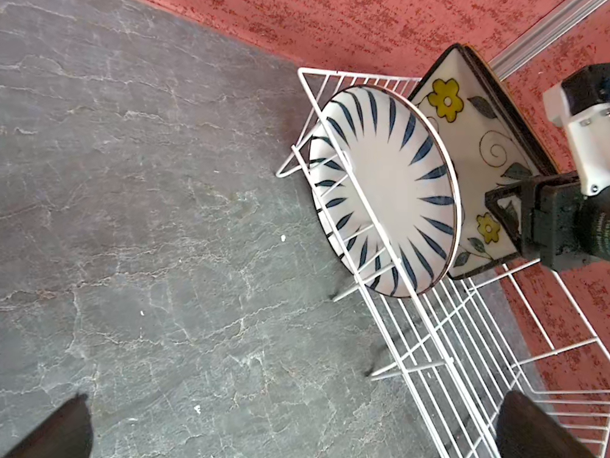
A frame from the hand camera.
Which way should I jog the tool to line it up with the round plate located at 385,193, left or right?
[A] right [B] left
[A]
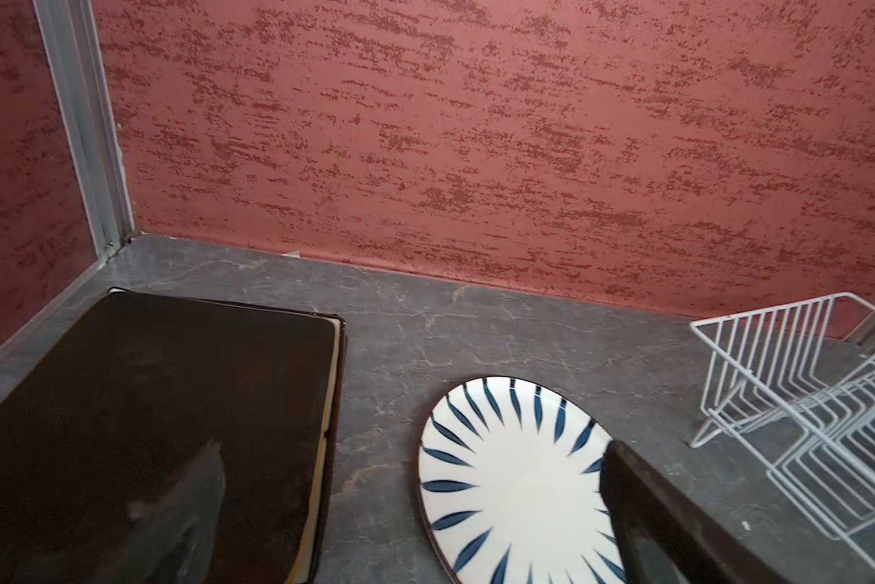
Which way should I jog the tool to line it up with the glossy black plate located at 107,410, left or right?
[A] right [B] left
[B]
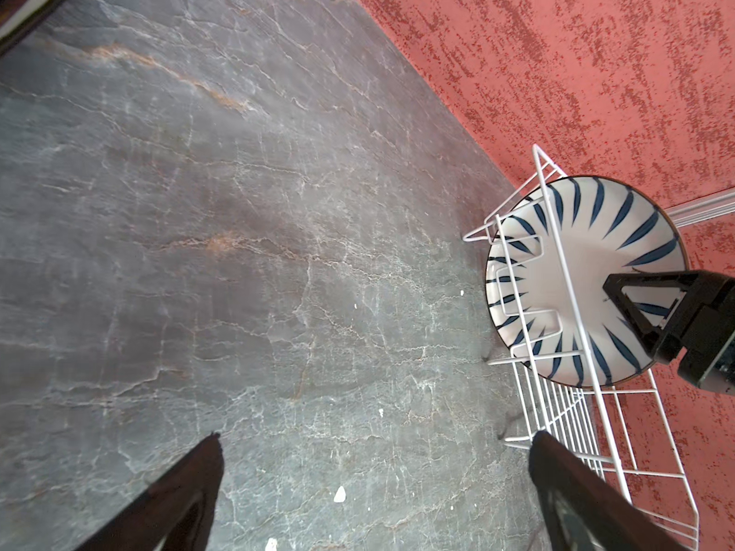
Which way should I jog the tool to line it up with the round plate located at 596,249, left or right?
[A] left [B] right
[B]
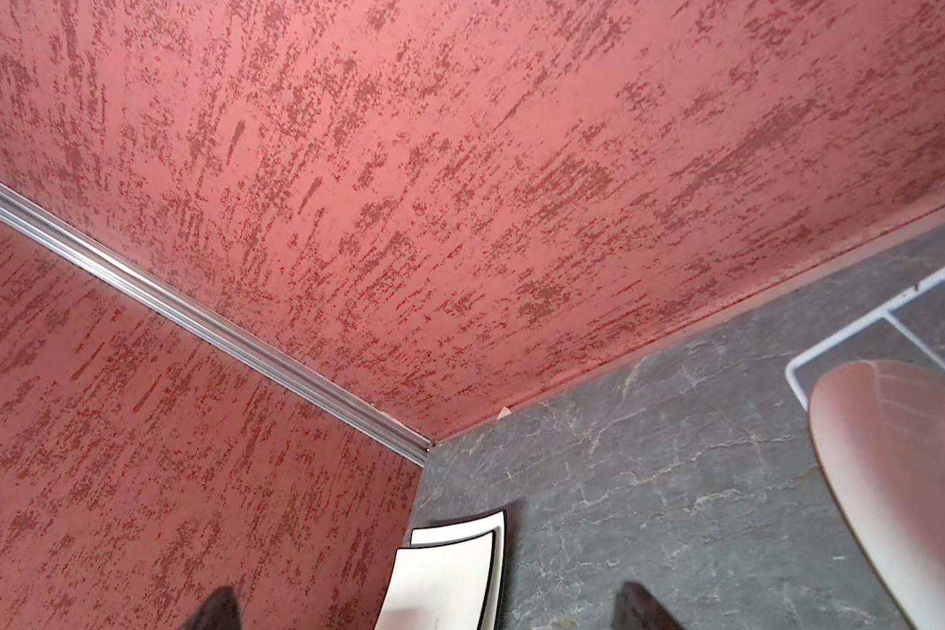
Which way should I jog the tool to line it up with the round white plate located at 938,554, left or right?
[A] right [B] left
[A]
